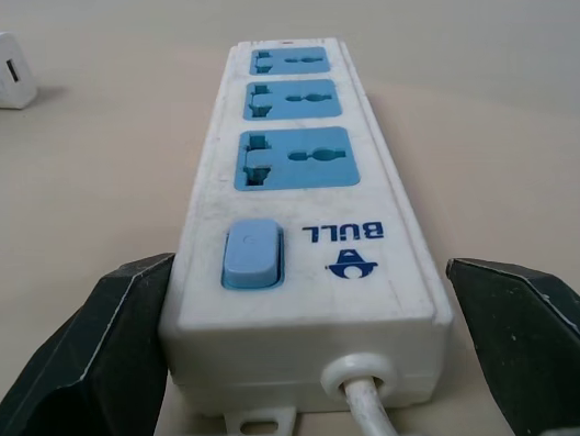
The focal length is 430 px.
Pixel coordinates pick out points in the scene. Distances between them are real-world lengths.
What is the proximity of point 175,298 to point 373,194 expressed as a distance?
0.05 meters

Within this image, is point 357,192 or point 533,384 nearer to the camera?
point 533,384

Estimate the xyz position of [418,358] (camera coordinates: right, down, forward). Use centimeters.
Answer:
(2.5, 2.7, 8.4)

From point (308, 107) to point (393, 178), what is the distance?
0.05 meters

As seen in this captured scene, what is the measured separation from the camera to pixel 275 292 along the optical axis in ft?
0.28

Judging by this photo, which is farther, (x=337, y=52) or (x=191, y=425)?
(x=337, y=52)

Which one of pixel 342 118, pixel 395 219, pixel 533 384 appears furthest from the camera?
pixel 342 118

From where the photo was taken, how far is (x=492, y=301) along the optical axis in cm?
8.1

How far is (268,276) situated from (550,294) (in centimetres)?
4.9

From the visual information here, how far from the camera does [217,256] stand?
93 millimetres

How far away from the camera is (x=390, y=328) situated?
0.08m

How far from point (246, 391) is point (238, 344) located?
0.01m

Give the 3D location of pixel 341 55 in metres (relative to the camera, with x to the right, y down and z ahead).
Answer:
(0.023, -0.072, 0.192)

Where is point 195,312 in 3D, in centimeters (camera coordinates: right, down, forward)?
(-1.7, 1.7, 8.0)

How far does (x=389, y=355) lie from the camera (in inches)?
3.25

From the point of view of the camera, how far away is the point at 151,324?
0.250 ft

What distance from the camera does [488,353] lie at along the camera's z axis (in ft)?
0.28

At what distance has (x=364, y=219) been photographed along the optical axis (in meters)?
0.10

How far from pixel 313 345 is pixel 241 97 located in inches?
4.23

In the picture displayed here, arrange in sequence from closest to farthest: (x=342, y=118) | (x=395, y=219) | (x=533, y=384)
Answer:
1. (x=533, y=384)
2. (x=395, y=219)
3. (x=342, y=118)

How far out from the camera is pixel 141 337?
0.07 metres

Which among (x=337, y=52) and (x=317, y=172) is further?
(x=337, y=52)
